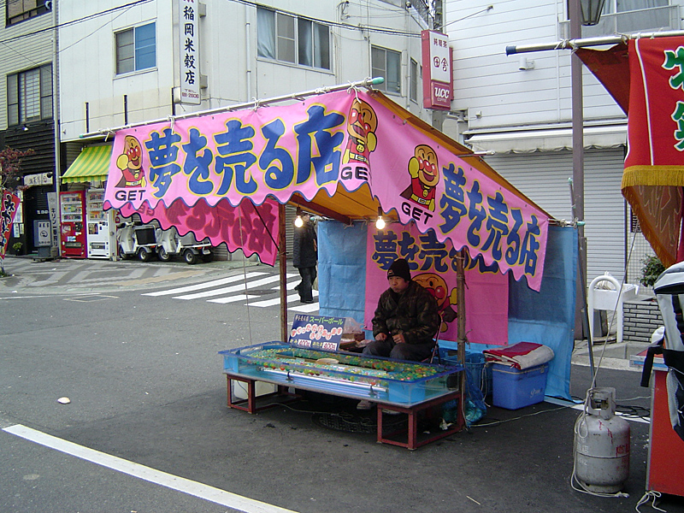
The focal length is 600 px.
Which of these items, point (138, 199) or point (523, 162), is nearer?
point (138, 199)

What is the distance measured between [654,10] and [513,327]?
31.9 feet

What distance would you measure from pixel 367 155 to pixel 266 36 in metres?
19.4

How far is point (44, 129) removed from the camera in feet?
85.8

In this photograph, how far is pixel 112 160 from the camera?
6477 mm

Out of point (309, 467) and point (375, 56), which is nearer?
point (309, 467)

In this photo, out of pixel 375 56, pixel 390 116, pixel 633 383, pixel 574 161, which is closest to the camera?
pixel 390 116

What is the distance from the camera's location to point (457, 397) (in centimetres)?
585

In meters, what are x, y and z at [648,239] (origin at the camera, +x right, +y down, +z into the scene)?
(2.40, -0.13, 4.73)

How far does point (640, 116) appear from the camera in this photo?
385cm

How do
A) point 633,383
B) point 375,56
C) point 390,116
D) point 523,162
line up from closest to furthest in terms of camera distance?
point 390,116, point 633,383, point 523,162, point 375,56

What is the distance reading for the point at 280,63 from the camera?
2247 centimetres

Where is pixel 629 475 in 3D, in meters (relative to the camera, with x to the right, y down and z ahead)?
(2.29, 1.74, 4.81)

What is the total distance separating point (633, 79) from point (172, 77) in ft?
63.5

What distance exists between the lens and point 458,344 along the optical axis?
5984mm

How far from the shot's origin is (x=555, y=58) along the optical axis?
14031 millimetres

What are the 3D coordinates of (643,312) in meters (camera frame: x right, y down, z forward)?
(4.80, 0.89, 9.63)

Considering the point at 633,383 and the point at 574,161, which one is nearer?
the point at 633,383

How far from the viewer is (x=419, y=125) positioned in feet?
16.8

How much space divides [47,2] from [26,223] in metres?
9.92

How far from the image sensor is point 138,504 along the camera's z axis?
4320mm

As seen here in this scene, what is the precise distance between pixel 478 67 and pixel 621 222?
5185 mm

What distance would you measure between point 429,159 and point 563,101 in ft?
33.9
